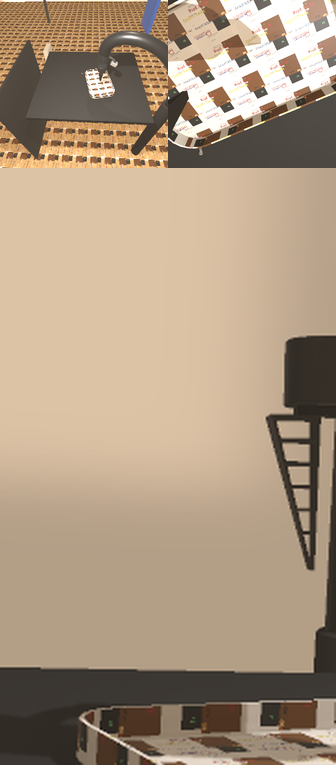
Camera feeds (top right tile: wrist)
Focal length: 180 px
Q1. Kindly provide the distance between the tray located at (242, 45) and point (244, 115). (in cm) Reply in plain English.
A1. The estimated distance from point (244, 115) to the tray located at (242, 45) is 10.8 centimetres.

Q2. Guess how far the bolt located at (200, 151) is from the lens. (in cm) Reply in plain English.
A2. The camera is separated from the bolt located at (200, 151) by 30.3 centimetres.

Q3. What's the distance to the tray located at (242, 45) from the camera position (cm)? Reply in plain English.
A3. The z-distance from the camera to the tray located at (242, 45) is 22.0 centimetres.

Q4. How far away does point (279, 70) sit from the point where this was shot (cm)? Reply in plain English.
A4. Looking through the camera, point (279, 70) is about 23.6 centimetres away.

